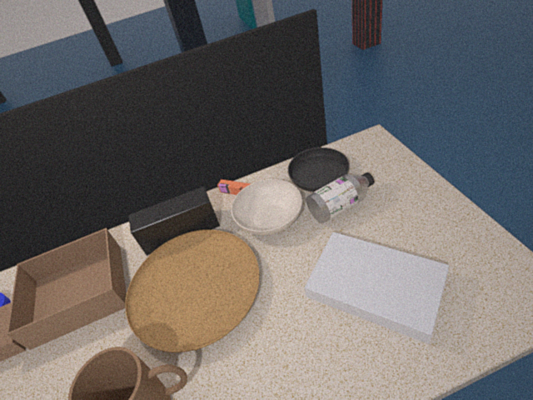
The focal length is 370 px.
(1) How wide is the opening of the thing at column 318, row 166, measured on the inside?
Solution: around 13.7 centimetres
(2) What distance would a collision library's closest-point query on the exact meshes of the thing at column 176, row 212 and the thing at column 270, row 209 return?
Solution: around 3.5 centimetres
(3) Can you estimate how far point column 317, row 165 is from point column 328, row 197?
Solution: around 18.1 centimetres
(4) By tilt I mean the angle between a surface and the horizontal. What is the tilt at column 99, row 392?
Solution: around 88 degrees
